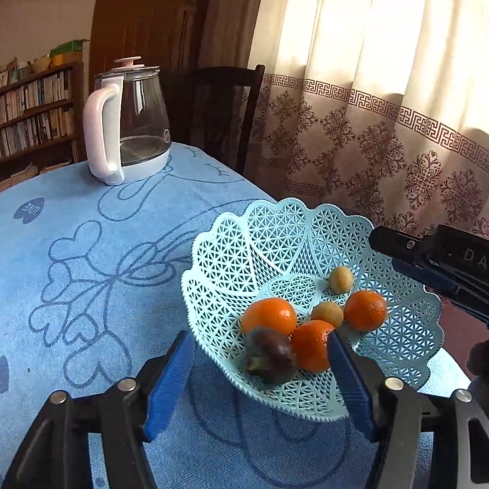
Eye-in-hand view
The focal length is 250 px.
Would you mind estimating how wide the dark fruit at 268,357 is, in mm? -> 33 mm
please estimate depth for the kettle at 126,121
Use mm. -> 295 mm
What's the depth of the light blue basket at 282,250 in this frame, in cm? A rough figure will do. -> 26 cm
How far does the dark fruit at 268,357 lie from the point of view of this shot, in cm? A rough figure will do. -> 15 cm
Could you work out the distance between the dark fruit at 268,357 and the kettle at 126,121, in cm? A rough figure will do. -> 37 cm
